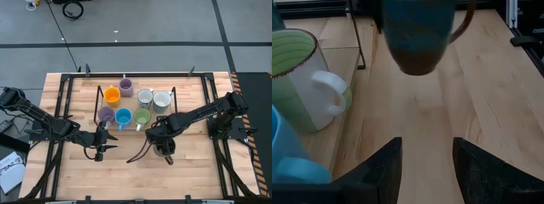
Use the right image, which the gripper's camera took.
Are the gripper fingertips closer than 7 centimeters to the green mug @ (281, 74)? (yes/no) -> no
